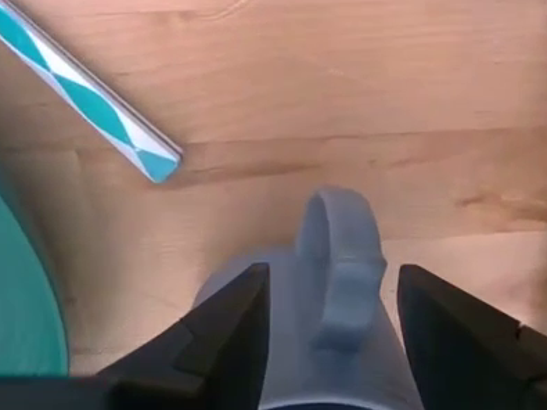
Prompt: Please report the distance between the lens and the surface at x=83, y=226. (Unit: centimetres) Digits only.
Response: 18.2

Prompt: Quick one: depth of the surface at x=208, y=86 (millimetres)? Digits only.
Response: 159

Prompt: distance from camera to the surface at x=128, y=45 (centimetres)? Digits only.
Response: 15.3

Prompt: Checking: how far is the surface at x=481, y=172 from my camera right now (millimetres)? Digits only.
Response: 172

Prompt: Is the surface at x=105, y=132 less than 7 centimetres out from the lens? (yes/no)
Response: No

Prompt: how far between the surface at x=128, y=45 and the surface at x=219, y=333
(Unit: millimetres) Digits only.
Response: 119

